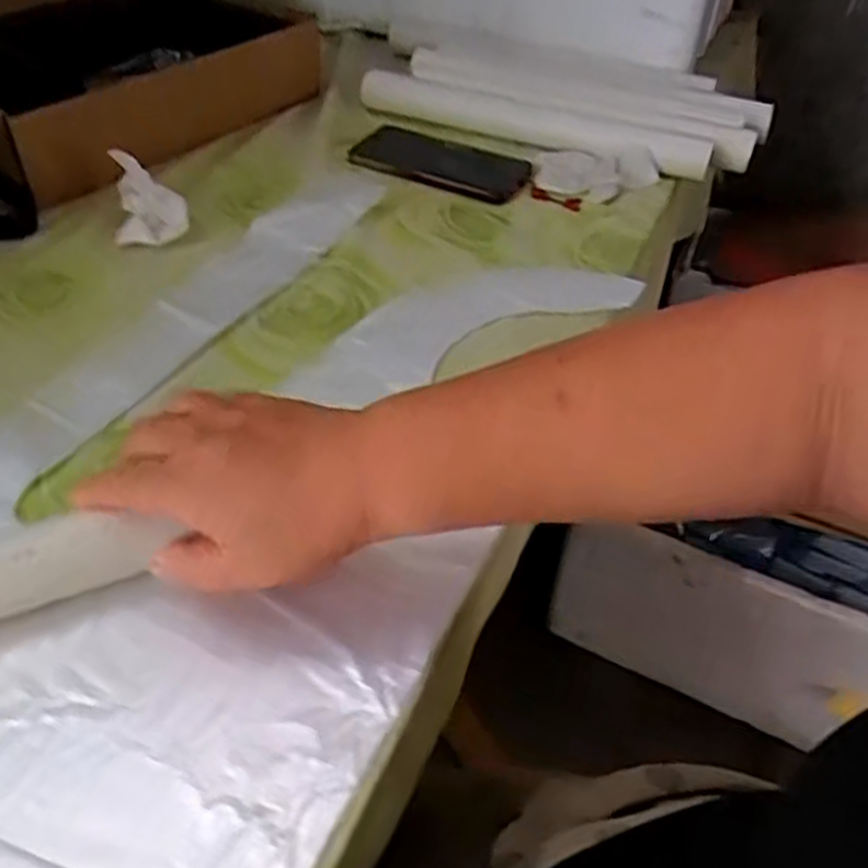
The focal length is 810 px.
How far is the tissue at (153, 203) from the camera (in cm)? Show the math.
Edges: (121, 149), (121, 246)
Real span ≈ 7.5 cm
Span in the image = 246 − 149 = 97 px
Depth = focal length × real span / span in the image = 810 × 7.5 / 97 = 62.6 cm
